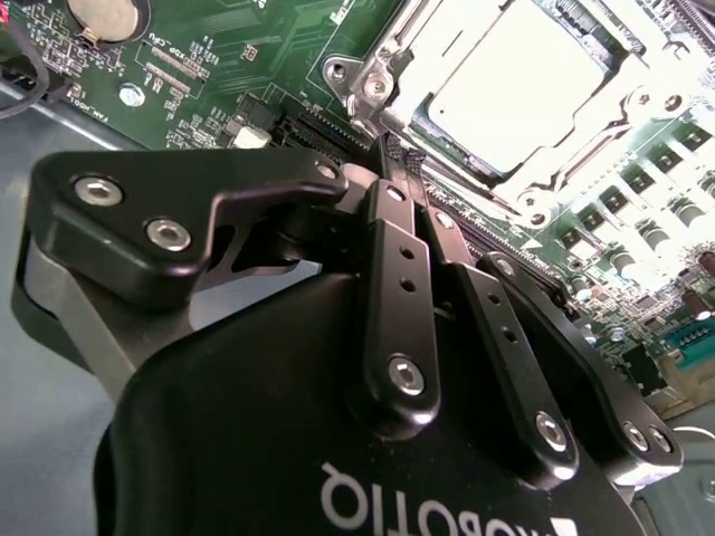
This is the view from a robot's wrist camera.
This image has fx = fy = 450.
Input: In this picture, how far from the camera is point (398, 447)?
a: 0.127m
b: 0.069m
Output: b
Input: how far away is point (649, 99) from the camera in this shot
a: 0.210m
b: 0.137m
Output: b
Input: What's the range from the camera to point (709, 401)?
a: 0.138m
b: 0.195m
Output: b
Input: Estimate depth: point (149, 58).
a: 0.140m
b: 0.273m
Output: a
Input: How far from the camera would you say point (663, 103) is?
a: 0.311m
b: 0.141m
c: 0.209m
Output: b
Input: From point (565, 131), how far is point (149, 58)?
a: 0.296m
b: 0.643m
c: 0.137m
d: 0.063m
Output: c
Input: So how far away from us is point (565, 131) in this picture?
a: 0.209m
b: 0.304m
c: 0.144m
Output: c
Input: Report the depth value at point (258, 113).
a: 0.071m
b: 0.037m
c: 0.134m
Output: c
